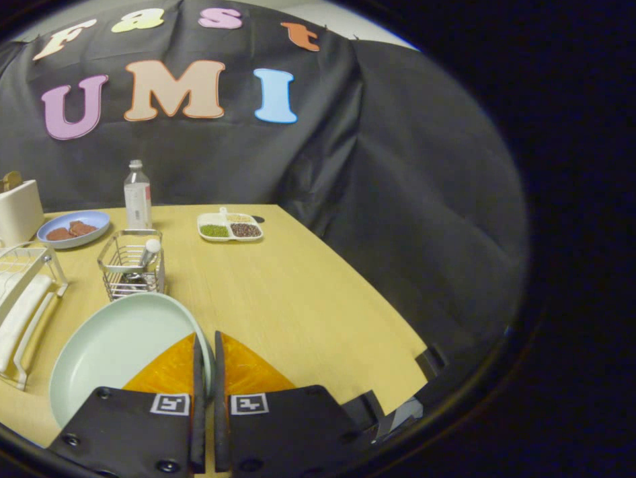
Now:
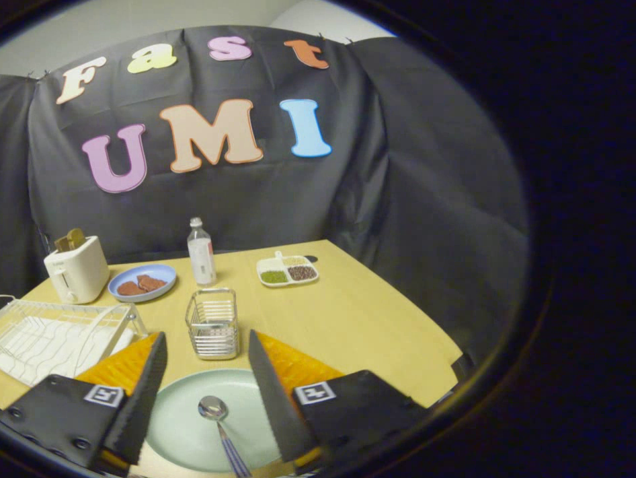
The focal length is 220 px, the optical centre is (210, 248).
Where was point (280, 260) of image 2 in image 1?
[223, 215]
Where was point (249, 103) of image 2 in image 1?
[221, 65]
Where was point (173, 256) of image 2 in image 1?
[113, 205]
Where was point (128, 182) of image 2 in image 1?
[79, 129]
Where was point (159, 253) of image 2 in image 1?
[99, 203]
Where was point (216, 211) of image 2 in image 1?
[165, 163]
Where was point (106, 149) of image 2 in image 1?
[64, 98]
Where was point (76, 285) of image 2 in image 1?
[4, 229]
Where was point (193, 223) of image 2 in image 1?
[133, 164]
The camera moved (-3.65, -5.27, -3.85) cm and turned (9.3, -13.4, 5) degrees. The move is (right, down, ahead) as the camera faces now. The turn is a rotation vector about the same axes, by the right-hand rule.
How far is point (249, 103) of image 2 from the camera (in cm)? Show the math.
Same point in image 1: (221, 65)
Lens distortion: too large to triangulate
Depth ≈ 68.0 cm
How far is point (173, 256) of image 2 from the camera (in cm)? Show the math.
Same point in image 1: (113, 205)
Lens distortion: too large to triangulate
Depth ≈ 92.0 cm
